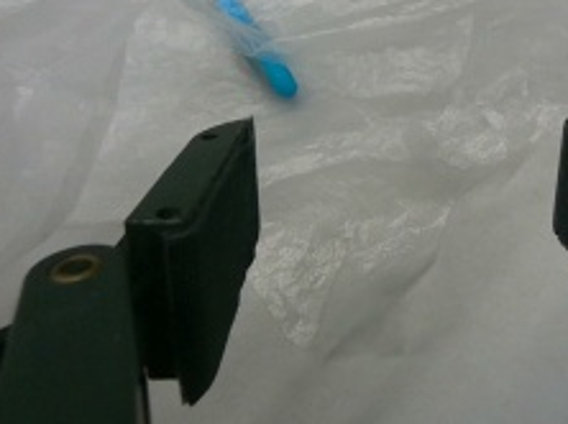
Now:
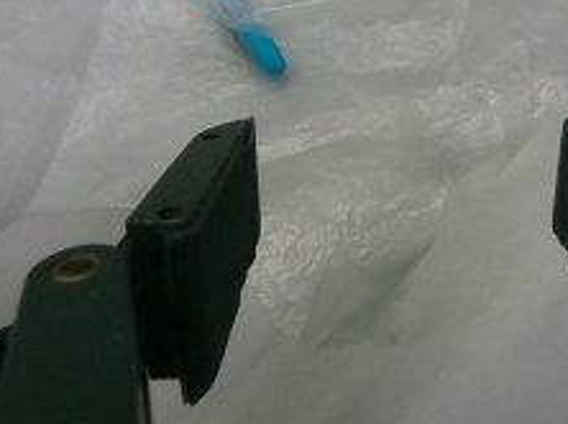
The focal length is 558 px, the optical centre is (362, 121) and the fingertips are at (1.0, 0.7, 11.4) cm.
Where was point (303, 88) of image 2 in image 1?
[314, 110]
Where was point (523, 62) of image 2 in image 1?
[522, 87]
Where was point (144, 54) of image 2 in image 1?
[163, 76]
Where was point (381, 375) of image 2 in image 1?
[385, 384]
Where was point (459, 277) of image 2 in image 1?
[460, 291]
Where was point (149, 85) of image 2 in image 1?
[168, 105]
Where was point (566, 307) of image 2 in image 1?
[564, 322]
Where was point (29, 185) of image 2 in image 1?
[67, 200]
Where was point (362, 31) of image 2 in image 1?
[371, 58]
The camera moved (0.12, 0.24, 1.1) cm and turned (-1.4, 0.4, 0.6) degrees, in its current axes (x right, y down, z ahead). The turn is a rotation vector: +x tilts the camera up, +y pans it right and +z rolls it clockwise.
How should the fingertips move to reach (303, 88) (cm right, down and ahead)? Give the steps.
Same point in image 1: (314, 110)
Lens distortion: small
With the camera's turn undone = (314, 110) rotated by (1.4, -0.4, -0.6) degrees = (310, 97)
Parallax in y = 97 - 88 = 9 px, too small to triangulate
Depth by eye ~ 17.1 cm
Right of the camera = (x - centre x) * depth / focal length = (303 - 362) * 17.1 / 558 = -1.8 cm
Down from the camera = (y - centre y) * depth / focal length = (88 - 121) * 17.1 / 558 = -1.0 cm
Offset = (right, down, depth) - fingertips = (-1.8, -1.0, 17.1) - (1.0, 0.7, 11.4) = (-2.8, -1.7, 5.7) cm
Is that point where the fingertips would close? no
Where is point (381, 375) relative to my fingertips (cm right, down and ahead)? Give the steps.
Same point in image 1: (385, 384)
Lens distortion: small
With the camera's turn undone = (385, 384) rotated by (1.4, -0.4, -0.6) degrees = (384, 367)
Parallax in y = 367 - 375 = -8 px, too small to triangulate
Depth by eye ~ 13.4 cm
Right of the camera = (x - centre x) * depth / focal length = (381 - 362) * 13.4 / 558 = 0.5 cm
Down from the camera = (y - centre y) * depth / focal length = (375 - 121) * 13.4 / 558 = 6.1 cm
Offset = (right, down, depth) - fingertips = (0.5, 6.1, 13.4) - (1.0, 0.7, 11.4) = (-0.5, 5.4, 2.0) cm
Is that point where the fingertips would close? no
